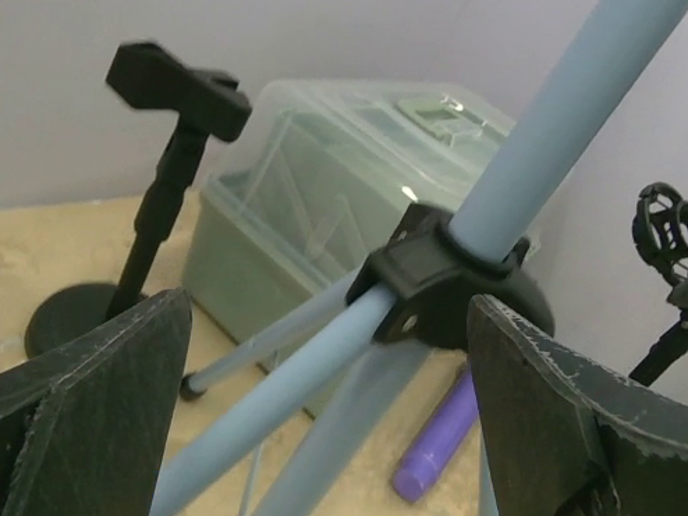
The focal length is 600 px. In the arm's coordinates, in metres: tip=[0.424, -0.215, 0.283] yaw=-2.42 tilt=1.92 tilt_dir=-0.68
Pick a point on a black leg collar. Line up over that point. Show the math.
Black leg collar: at (429, 288)
Going straight down, the gripper lands at: (269, 408)
Offset right in the image ≈ 0.024 m
Offset up in the image ≈ 0.009 m
Image right, in the arm's axes = (cos(yaw), sin(yaw)) = (cos(-2.42), sin(-2.42)) = (-0.751, -0.661)
Image up, in the arm's axes = (-sin(yaw), cos(yaw)) = (0.661, -0.751)
Move = offset right × image right + offset up × image up = 0.024 × (-0.751, -0.661) + 0.009 × (0.661, -0.751) = (-0.012, -0.023) m
Goal = tip + move = (0.424, -0.215) + (-0.012, -0.023) = (0.412, -0.238) m
Length of the move = √((-0.012)² + (-0.023)²) = 0.026 m
Lined up before moving (within 0.02 m)? 0.026 ≥ 0.02, so no
